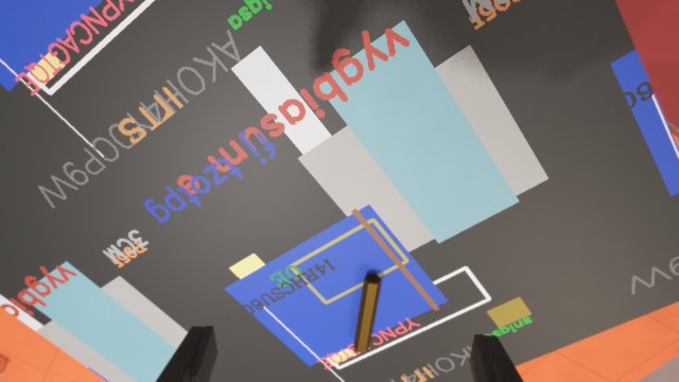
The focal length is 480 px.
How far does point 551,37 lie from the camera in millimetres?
190

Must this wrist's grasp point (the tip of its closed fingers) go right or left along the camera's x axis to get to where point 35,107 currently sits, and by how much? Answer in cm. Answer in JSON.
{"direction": "left", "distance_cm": 13.7}

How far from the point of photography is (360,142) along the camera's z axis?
0.713 ft

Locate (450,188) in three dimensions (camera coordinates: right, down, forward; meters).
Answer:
(0.052, -0.001, 0.227)

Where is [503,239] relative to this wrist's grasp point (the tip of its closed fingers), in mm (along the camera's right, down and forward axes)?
(81, -19, 103)

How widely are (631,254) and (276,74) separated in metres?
0.196

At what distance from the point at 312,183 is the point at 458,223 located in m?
0.075

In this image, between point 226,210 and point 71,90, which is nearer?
point 71,90

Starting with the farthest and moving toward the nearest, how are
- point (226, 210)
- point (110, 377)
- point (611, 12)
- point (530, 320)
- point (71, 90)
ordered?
point (110, 377) → point (530, 320) → point (226, 210) → point (71, 90) → point (611, 12)

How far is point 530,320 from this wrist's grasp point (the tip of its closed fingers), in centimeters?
17.0

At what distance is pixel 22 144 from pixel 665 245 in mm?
314

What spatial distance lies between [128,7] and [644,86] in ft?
0.695

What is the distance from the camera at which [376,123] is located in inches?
8.35

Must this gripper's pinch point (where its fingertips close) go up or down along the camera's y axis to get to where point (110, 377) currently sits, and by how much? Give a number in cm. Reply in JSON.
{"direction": "down", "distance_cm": 7.6}

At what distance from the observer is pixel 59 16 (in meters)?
0.194

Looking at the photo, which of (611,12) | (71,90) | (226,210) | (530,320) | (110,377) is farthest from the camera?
(110,377)

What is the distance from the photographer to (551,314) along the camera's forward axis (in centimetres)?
26.6

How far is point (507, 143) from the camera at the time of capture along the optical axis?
0.214m

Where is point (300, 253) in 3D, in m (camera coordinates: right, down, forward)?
(-0.020, 0.032, 0.251)

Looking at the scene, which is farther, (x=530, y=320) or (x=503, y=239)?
(x=530, y=320)

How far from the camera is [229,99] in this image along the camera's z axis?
0.209 meters

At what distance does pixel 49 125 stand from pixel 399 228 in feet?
0.560

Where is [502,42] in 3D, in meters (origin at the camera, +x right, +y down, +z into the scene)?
(0.065, -0.059, 0.192)

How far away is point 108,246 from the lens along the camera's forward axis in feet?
0.834

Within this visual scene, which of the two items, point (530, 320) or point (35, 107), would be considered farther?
point (530, 320)

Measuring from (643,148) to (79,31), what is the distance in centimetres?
24.6

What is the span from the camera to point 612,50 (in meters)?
0.192
